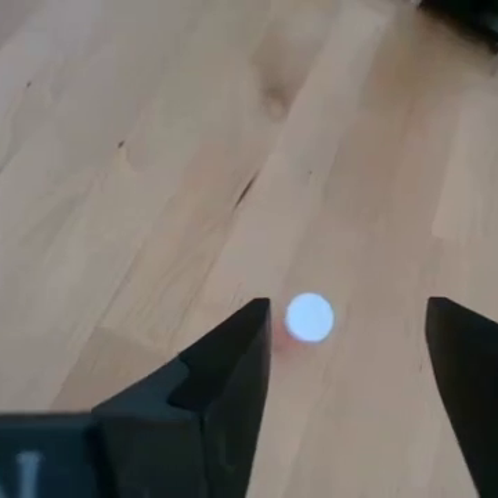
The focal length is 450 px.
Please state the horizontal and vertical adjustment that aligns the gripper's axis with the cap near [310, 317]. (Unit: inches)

0.5 left; 2.5 down

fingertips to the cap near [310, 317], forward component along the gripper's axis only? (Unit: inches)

4.6

